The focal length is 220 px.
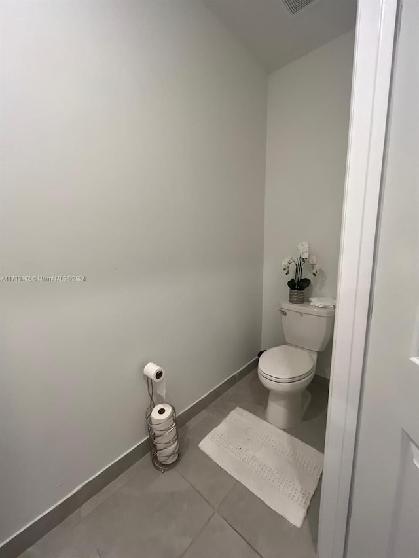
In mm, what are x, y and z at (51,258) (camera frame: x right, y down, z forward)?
(-633, -81, 892)

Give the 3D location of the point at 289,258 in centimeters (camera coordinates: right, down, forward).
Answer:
(65, -17, 181)

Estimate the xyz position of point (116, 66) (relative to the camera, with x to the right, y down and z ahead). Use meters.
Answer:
(-0.41, -0.93, 0.98)

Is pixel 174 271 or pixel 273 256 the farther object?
pixel 273 256

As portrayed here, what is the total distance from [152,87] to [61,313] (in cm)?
116

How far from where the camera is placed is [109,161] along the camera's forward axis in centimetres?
100

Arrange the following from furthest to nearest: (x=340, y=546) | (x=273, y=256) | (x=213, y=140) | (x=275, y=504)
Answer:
(x=273, y=256)
(x=213, y=140)
(x=275, y=504)
(x=340, y=546)

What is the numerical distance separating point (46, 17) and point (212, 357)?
1864mm

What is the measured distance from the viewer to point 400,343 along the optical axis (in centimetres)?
52

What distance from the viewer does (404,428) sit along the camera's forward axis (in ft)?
1.69

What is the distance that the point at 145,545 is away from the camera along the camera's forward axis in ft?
3.01

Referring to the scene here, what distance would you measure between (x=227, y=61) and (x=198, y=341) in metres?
1.85

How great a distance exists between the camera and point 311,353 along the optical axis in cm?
165

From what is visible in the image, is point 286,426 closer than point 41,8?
No

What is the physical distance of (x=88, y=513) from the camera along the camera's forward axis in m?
1.03

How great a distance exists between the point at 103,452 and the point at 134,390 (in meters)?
0.31

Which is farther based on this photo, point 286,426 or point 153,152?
point 286,426

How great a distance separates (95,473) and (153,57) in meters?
2.07

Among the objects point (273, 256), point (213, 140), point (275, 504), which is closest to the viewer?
point (275, 504)

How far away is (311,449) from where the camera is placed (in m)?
1.31

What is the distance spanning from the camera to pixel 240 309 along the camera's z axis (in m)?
1.88

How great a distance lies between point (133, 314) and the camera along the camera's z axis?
3.82ft

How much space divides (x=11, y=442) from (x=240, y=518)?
3.34ft
